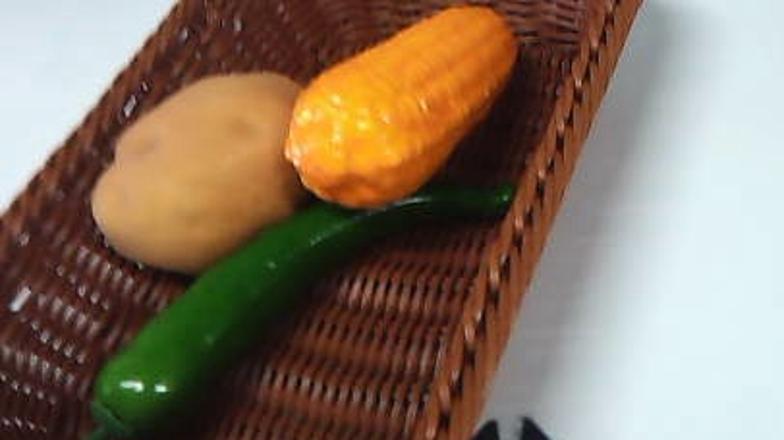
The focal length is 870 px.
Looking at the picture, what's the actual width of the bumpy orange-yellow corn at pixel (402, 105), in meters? Roughly 0.048 m.
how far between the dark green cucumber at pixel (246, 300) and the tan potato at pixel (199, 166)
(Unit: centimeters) Roughly 4.9 cm.
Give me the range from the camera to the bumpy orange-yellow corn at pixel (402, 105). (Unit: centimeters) Roughly 28.6 cm.
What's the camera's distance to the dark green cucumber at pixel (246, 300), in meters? Roughly 0.292 m.
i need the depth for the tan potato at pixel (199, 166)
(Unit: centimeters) Roughly 29.8 cm.
